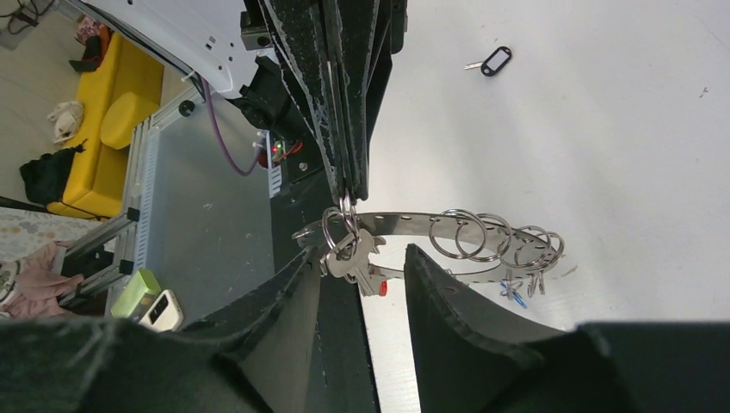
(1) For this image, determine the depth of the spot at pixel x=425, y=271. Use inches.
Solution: About 4.4 inches from the camera.
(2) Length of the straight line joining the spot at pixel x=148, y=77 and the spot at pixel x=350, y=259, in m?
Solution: Around 3.071 metres, point to point.
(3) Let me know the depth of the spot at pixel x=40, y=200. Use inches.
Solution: Estimated at 82.9 inches.
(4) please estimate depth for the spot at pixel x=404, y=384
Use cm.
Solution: 40.2 centimetres, roughly.
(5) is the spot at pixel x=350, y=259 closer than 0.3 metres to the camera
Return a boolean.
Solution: True
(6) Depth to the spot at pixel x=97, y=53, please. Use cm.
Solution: 263.4 centimetres.
